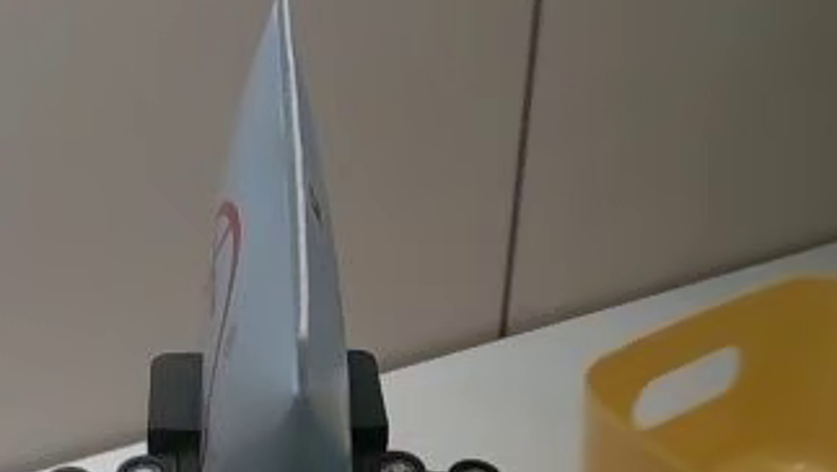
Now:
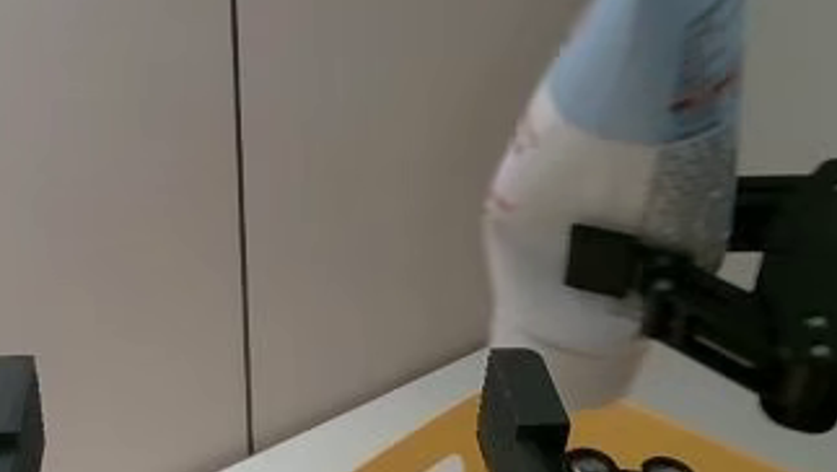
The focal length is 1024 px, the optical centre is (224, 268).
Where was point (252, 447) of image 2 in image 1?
[505, 329]
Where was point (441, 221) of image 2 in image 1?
[728, 125]
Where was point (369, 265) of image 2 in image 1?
[646, 163]
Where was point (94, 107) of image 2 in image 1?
out of view
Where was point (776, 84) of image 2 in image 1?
out of view
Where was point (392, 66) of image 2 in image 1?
out of view
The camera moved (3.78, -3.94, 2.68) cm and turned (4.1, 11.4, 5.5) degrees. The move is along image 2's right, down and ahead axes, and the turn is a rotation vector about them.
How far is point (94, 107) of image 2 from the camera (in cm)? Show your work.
In image 1: out of view, so can't triangulate
Depth by eye ≈ 51.8 cm
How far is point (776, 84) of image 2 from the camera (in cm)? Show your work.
In image 1: out of view, so can't triangulate
Depth by eye ≈ 76.4 cm
